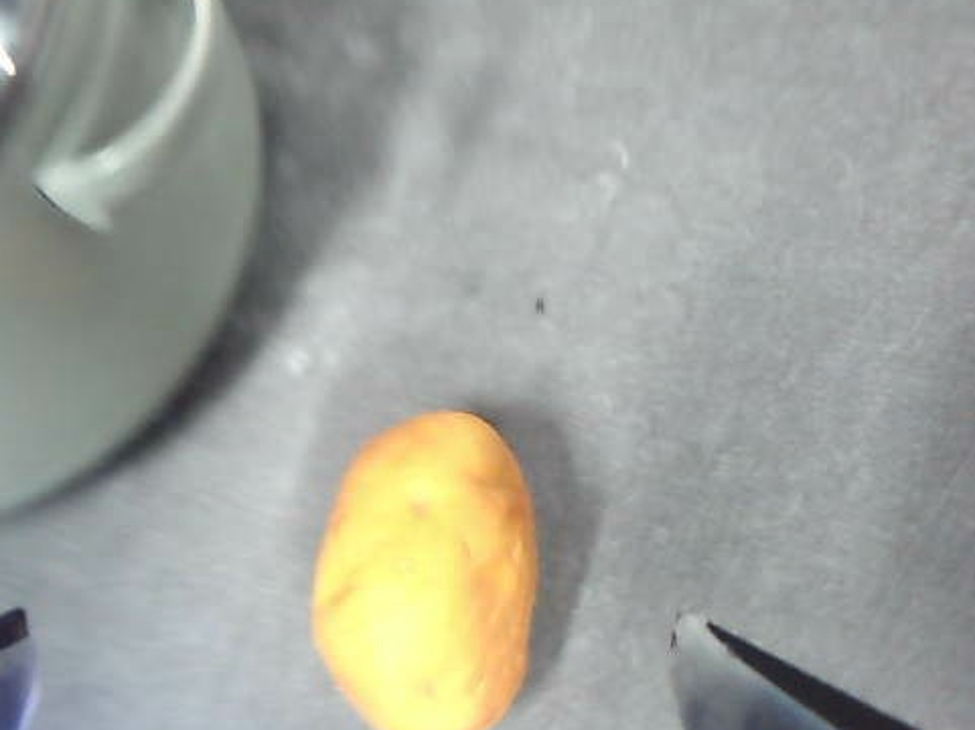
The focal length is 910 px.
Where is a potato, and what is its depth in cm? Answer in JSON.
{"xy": [426, 578], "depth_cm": 23.5}
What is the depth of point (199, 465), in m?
0.331
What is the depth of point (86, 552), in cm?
33.7
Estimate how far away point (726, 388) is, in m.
0.280
